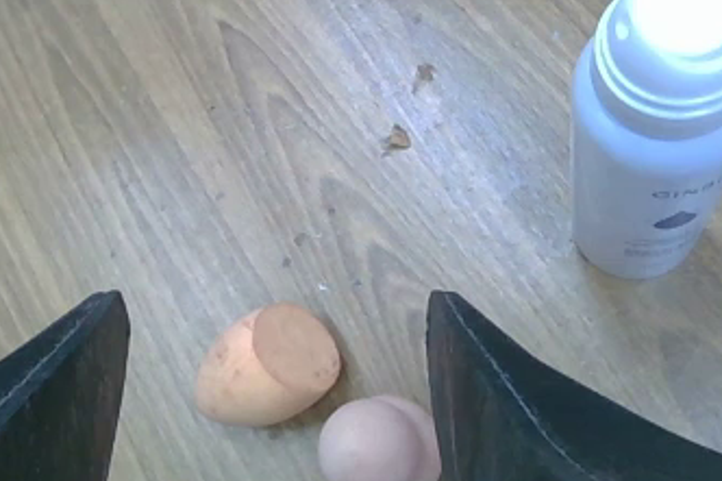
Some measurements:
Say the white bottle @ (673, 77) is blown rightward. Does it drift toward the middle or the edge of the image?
the edge
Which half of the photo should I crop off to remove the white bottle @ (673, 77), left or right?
right
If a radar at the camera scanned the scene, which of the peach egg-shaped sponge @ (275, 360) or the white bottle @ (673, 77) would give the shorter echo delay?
the white bottle
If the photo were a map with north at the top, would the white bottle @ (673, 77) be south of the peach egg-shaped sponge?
no
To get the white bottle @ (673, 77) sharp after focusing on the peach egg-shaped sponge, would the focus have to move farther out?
no
